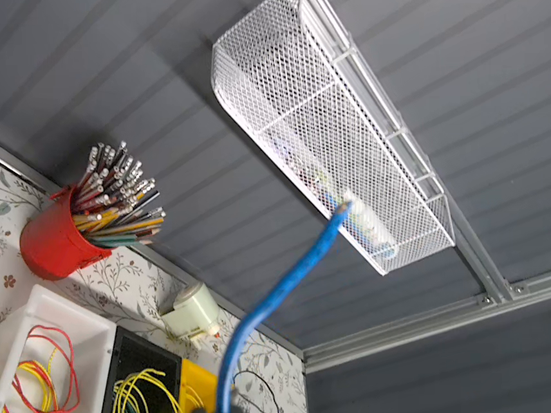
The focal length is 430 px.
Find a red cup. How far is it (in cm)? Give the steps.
Position in the image: (56, 251)
Edge pixels: (40, 214), (76, 270)
Size in the image = sqrt((76 - 40)^2 + (270 - 214)^2) = 67 px
Real size: about 8.4 cm
Distance = focal length * real size / size in the image = 430 * 8.4 / 67 = 53.9 cm
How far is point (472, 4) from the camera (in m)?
0.486
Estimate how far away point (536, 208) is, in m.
0.710
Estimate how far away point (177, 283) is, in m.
0.810
